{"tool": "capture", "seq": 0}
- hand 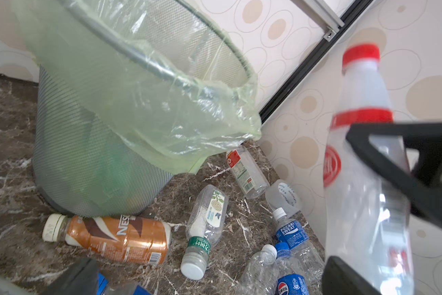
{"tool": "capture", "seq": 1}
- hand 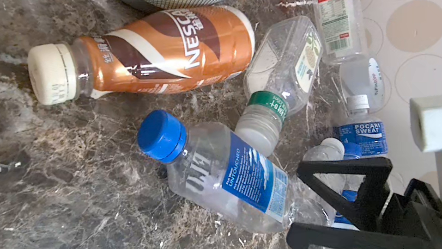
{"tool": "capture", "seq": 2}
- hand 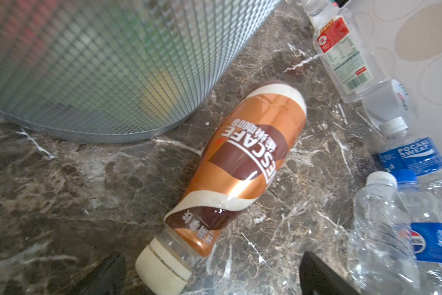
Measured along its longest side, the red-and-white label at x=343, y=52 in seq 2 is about 11.3cm.
